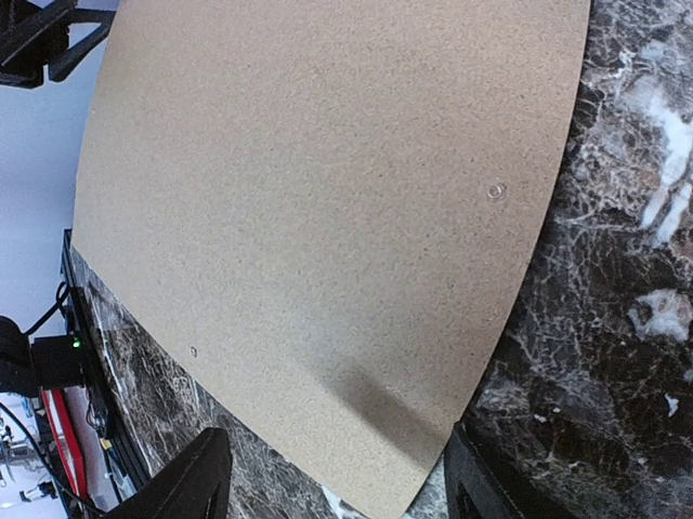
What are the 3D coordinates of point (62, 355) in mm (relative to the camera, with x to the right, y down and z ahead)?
(-305, 106, 326)

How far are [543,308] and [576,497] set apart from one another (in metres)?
0.055

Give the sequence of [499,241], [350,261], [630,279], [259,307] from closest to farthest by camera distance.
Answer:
[630,279]
[499,241]
[350,261]
[259,307]

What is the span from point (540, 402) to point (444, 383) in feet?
0.092

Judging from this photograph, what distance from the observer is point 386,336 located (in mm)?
110

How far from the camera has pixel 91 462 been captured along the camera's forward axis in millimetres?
447

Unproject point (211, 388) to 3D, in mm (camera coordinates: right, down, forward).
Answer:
(-65, 67, 177)

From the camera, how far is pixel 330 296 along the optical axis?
0.123 meters

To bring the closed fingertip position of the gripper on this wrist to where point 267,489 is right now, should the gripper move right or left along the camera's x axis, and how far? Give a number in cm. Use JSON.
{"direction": "left", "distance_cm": 3.3}

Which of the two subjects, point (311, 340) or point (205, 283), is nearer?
point (311, 340)

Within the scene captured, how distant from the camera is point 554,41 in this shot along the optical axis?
2.91 inches

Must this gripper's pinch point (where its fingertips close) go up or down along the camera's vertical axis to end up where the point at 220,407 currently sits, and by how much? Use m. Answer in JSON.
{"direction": "down", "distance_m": 0.023}

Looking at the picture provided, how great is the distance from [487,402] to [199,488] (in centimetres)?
7.8

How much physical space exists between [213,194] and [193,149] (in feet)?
0.113

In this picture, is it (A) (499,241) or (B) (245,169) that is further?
(B) (245,169)

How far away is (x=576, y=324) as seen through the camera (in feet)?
0.249

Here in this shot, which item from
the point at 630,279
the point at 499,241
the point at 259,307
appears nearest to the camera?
the point at 630,279

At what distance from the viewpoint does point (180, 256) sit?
190 mm

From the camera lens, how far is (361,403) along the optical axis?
11.6cm

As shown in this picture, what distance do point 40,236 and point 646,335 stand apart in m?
0.643

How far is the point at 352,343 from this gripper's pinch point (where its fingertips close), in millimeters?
35

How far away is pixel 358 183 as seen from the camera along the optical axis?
115 mm

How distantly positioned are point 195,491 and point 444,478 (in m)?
0.072

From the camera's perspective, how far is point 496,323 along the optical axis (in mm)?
89

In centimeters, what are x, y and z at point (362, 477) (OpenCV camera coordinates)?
(0.9, 7.7, 11.6)

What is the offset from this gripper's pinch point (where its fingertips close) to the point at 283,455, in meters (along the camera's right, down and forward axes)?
(-0.023, 0.032, 0.051)

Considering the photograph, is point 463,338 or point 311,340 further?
point 311,340
